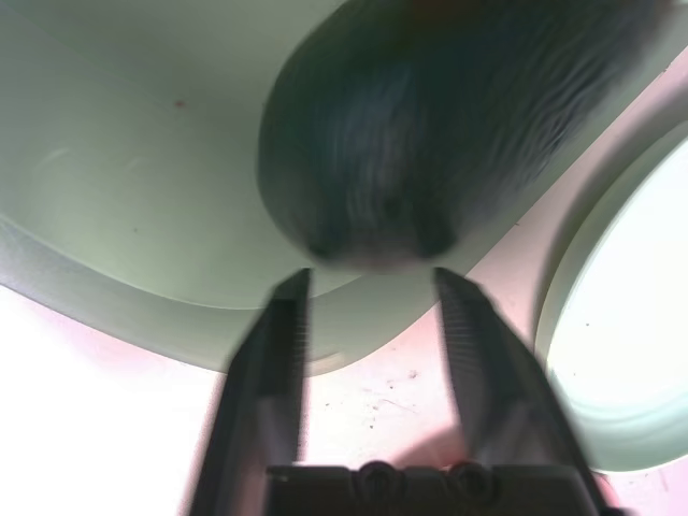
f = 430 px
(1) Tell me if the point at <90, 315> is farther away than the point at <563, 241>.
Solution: No.
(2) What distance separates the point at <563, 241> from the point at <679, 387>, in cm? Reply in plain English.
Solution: The vector from the point at <563, 241> to the point at <679, 387> has a length of 11.7 cm.
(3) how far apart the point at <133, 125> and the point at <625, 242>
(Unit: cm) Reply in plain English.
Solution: The distance separating the point at <133, 125> and the point at <625, 242> is roughly 18.0 cm.
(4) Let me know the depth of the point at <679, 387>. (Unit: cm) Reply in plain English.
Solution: The camera sees the point at <679, 387> at a depth of 20.9 cm.
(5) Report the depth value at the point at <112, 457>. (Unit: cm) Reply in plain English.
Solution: Relative to the camera, the point at <112, 457> sits at a depth of 14.8 cm.
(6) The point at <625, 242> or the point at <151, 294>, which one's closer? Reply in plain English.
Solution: Between the point at <151, 294> and the point at <625, 242>, the lens is nearest to the point at <151, 294>.
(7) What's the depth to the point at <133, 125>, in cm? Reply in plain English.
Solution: The depth of the point at <133, 125> is 11.2 cm.
